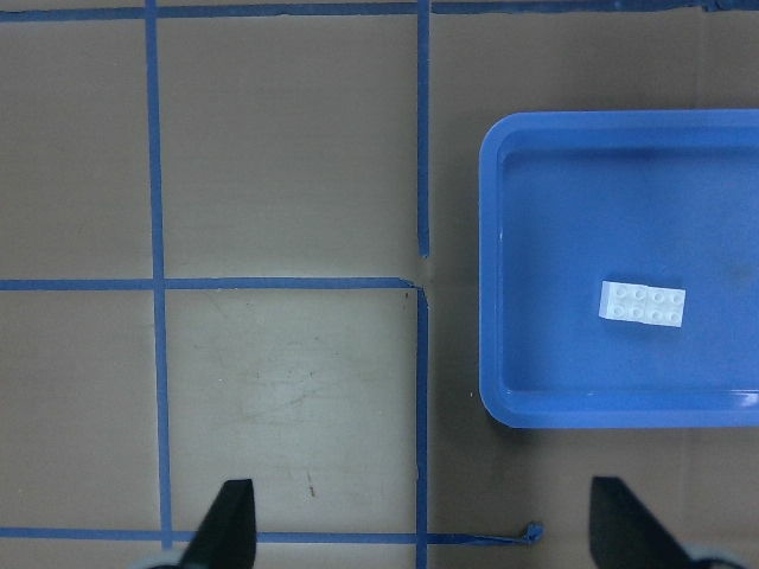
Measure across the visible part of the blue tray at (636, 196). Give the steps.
True span ≈ 26.4 cm
Edge pixels: (619, 112), (619, 427)
Span in the image = 427 − 112 = 315 px
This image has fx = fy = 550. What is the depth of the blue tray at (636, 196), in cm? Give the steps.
Distance = focal length × true span ÷ span in the image = 550 × 26.4 ÷ 315 = 46.1 cm
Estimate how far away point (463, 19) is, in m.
0.481
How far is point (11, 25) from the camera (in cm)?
49.2
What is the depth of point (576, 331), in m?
0.495
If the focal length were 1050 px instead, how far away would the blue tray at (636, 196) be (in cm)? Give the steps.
Distance = focal length × true span ÷ span in the image = 1050 × 26.4 ÷ 315 = 88.0 cm
